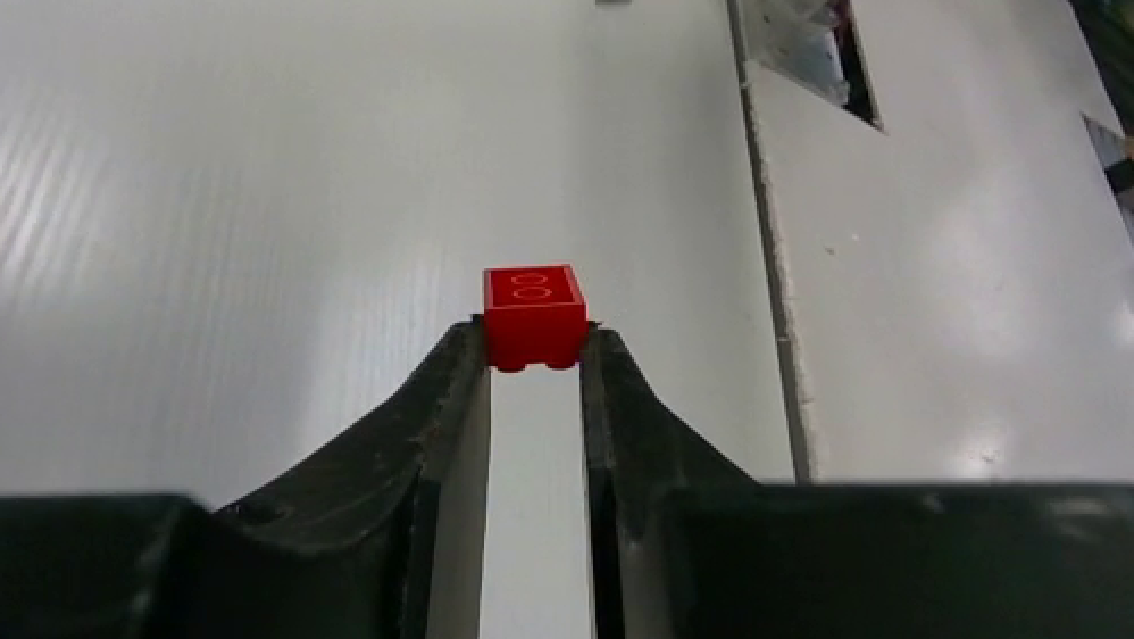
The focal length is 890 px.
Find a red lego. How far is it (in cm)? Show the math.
Pixel: (537, 321)
Opposite edges: (484, 321), (584, 316)
Size in the image = sqrt((584 - 484)^2 + (321 - 316)^2) = 100 px
True size ≈ 1.5 cm
Distance from the camera = focal length * true size / size in the image = 890 * 1.5 / 100 = 13.3 cm
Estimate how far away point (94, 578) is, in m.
0.032
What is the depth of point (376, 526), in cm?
7.0
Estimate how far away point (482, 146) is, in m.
0.377
